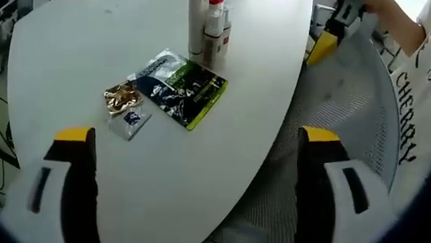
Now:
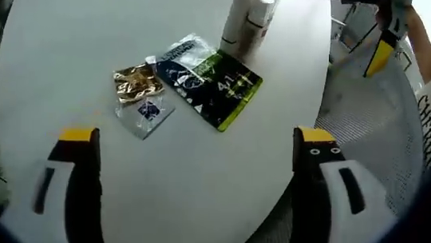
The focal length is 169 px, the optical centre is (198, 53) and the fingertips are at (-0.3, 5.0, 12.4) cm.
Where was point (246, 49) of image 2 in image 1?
[209, 58]
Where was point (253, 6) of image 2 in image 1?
[208, 20]
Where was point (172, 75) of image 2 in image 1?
[148, 88]
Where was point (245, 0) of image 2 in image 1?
[198, 16]
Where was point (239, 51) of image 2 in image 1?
[204, 61]
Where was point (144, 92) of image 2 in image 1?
[127, 104]
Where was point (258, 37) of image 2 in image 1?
[219, 45]
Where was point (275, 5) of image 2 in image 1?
[228, 15]
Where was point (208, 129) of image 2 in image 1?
[179, 129]
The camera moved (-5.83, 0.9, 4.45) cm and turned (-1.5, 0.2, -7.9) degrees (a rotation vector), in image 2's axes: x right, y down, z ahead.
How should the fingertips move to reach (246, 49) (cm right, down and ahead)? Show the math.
In image 1: (209, 58)
Lens distortion: small
With the camera's turn undone = (209, 58) rotated by (1.5, -0.2, 7.9) degrees = (208, 55)
Disparity in x = 208 - 246 = -38 px
Pixels from centre = 208 - 198 = 10 px
Depth = (focal length * move right - pixels from centre * move ahead) / disparity = (169 * (-5.83) - 10 * 4.45) / (-38) = (-985.27 - 44.5) / (-38) = -1029.77 / (-38) = 27.1 cm
Right of the camera: about 7.9 cm
Down from the camera: about -0.6 cm
From the fingertips = (right, down, depth) - fingertips = (7.9, -0.6, 27.1) - (-0.3, 5.0, 12.4) = (8.2, -5.6, 14.7) cm
Would the fingertips close on that exact spot? no
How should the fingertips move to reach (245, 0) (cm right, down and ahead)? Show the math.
In image 1: (198, 16)
Lens distortion: too large to triangulate
Depth: about 22.1 cm
Right of the camera: about 6.6 cm
Down from the camera: about -7.5 cm
From the fingertips = (right, down, depth) - fingertips = (6.6, -7.5, 22.1) - (-0.3, 5.0, 12.4) = (6.9, -12.5, 9.7) cm
Would the fingertips close on that exact spot? no
